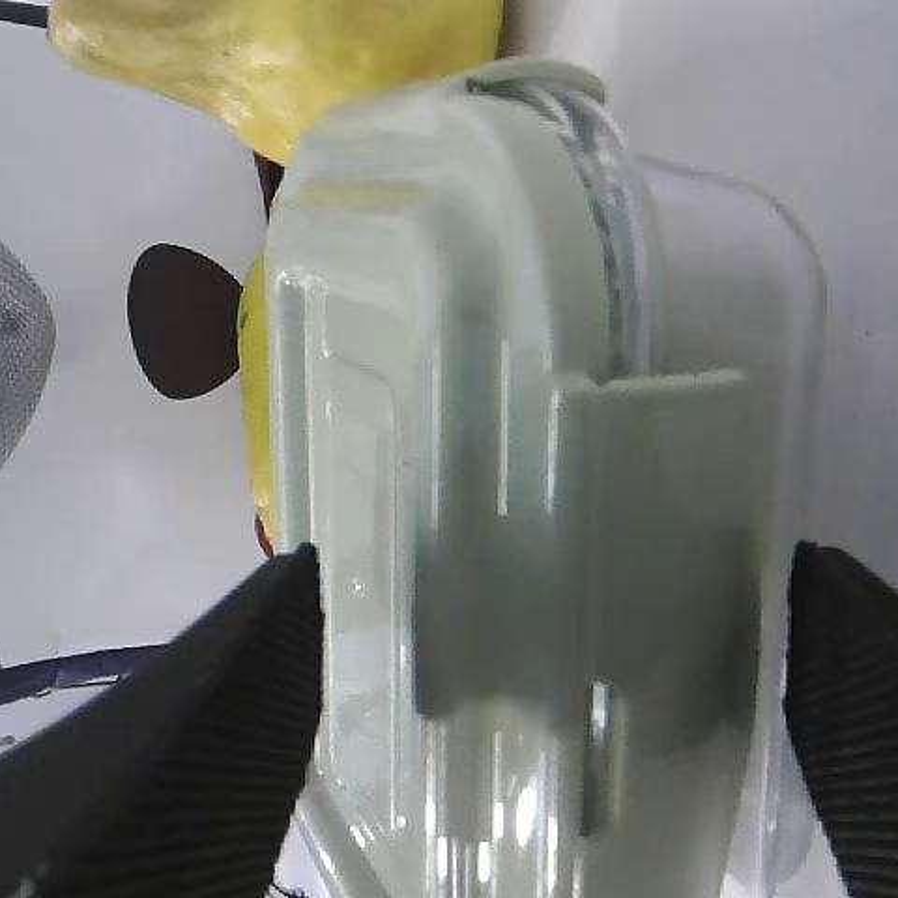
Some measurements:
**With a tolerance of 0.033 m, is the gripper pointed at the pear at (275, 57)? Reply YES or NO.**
NO

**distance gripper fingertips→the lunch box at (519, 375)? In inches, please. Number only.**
1.5

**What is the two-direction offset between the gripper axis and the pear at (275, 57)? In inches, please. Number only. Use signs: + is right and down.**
(-2.0, -2.5)

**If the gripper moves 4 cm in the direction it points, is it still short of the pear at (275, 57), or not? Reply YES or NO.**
YES

